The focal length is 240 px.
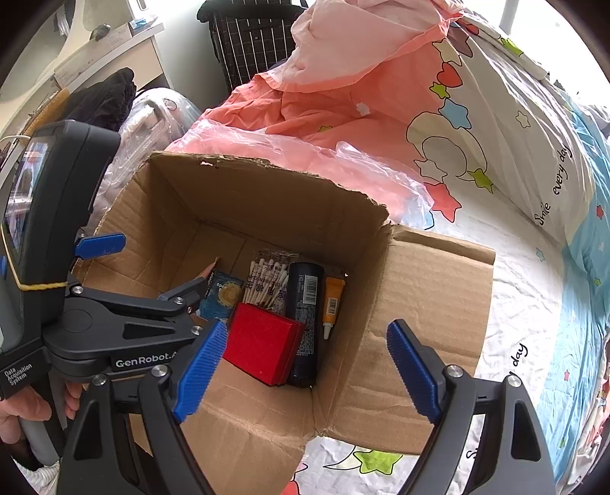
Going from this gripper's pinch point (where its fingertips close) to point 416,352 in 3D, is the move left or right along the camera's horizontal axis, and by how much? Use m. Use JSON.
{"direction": "right", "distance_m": 0.045}

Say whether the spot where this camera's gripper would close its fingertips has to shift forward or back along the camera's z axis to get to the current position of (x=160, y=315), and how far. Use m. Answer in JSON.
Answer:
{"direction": "back", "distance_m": 0.025}

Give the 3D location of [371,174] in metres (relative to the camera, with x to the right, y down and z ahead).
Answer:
(0.090, -0.117, 0.295)

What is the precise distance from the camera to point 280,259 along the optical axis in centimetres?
29.3

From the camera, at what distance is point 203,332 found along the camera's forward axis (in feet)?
0.327

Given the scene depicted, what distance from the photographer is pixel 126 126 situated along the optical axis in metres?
0.283

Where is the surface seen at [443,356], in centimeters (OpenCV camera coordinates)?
(8.2, 5.7, 11.3)

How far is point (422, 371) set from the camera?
0.075 meters

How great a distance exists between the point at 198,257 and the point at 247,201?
133mm

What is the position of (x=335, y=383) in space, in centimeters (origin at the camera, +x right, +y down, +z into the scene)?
(1.9, 7.9, 13.6)

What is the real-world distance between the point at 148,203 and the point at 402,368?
0.890 feet

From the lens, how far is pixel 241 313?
236mm

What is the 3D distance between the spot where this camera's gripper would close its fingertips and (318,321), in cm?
13.5

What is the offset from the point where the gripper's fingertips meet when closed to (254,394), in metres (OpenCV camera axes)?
(-0.043, 0.073, 0.037)

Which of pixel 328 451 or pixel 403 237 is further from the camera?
pixel 328 451

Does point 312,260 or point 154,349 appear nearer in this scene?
point 154,349

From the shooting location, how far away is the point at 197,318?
27.4cm

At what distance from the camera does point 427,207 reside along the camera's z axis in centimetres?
29.2

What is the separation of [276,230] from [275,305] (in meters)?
0.088

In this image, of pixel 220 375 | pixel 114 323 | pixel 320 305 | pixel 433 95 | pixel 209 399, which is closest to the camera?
pixel 114 323

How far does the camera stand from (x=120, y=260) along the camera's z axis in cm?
19.2

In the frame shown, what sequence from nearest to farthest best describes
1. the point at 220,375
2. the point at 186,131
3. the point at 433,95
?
the point at 220,375, the point at 433,95, the point at 186,131

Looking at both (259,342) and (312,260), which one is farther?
(312,260)

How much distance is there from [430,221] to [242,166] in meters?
0.294

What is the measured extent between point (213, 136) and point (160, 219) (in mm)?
162

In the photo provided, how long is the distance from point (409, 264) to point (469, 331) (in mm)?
60

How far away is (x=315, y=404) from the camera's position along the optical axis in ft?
0.557
